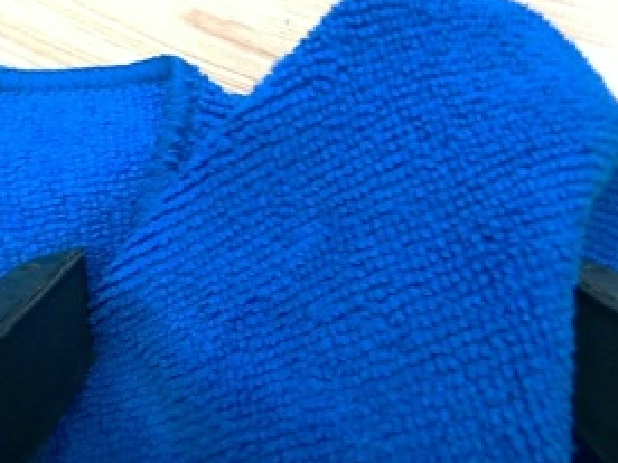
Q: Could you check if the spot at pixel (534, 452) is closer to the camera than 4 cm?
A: nope
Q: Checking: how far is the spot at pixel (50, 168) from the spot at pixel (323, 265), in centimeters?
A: 6 cm
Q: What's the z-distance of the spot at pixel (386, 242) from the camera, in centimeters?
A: 8 cm
